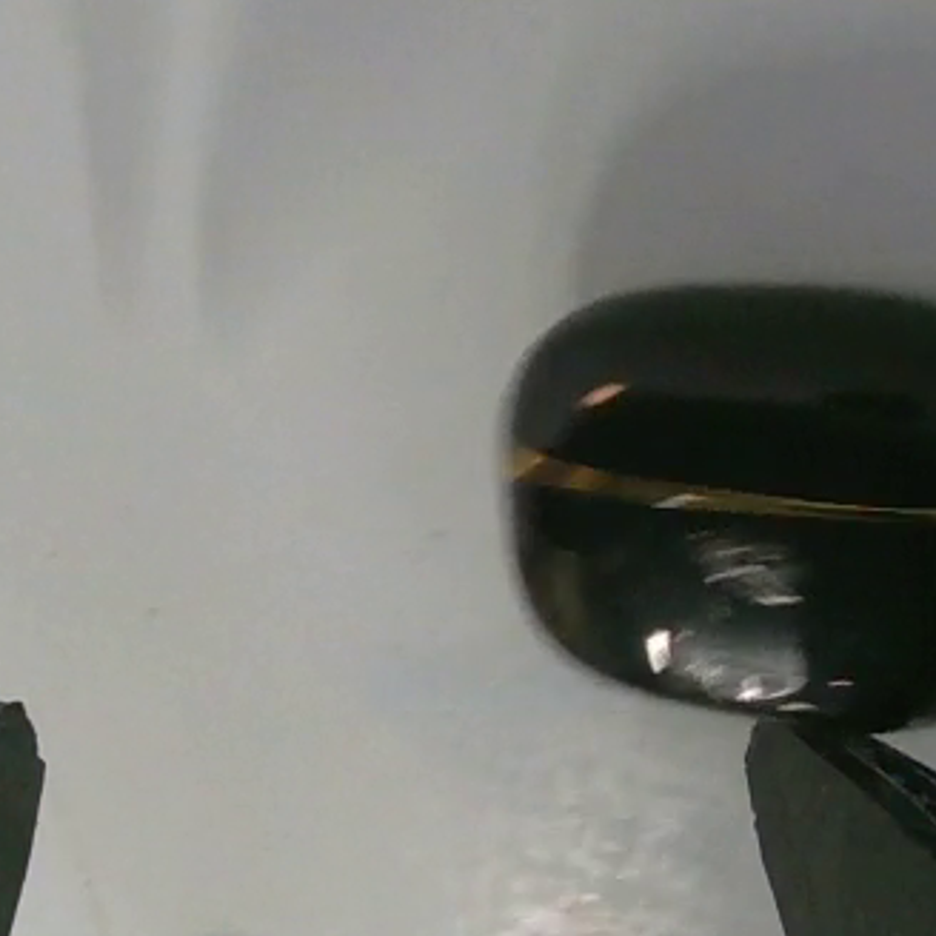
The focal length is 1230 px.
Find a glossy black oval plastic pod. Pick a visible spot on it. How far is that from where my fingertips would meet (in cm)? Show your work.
Where the fingertips would meet: at (394, 720), depth: about 14.9 cm
Glossy black oval plastic pod: at (786, 480), depth: about 10.9 cm
Ahead = object depth - fingertip depth = 10.9 - 14.9 = -4.0 cm
Right of the fingertips: about 3.5 cm
Down from the fingertips: about -2.6 cm
Total distance = sqrt(ahead^2 + right^2 + down^2) = sqrt((-4.0)^2 + 3.5^2 + (-2.6)^2) = 5.9 cm
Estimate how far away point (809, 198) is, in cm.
11.7
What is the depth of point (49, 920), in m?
0.248
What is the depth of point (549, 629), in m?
0.131
